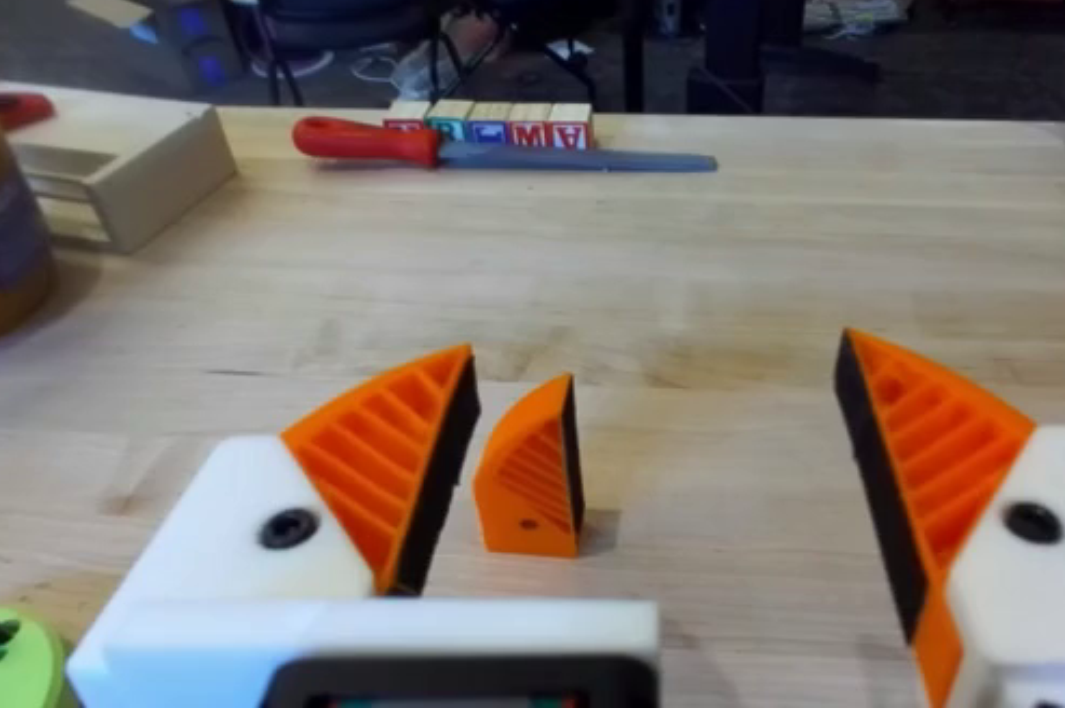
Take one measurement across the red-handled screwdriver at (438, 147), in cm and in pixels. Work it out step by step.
True size ≈ 29.0 cm
Endpoints: (292, 134), (692, 172)
Size in pixels = sqrt((692 - 292)^2 + (172 - 134)^2) = 402 px
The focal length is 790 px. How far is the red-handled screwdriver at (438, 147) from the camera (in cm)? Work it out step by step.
Distance from the camera = focal length * true size / size in pixels = 790 * 29.0 / 402 = 57.0 cm
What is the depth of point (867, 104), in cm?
260.6
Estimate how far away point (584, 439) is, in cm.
37.9
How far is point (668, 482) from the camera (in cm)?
35.7
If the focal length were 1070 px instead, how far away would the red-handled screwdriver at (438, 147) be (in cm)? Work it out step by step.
Distance from the camera = focal length * true size / size in pixels = 1070 * 29.0 / 402 = 77.2 cm
